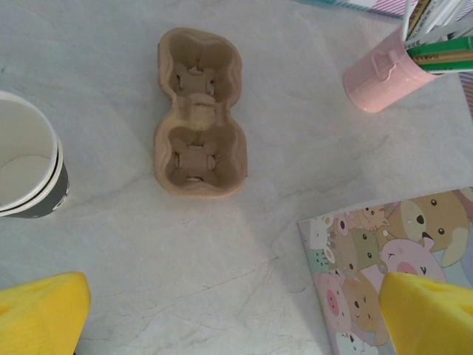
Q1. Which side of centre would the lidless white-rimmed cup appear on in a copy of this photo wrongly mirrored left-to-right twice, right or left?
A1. left

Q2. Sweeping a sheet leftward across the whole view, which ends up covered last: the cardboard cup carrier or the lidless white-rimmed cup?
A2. the lidless white-rimmed cup

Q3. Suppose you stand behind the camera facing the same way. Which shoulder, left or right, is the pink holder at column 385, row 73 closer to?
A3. right

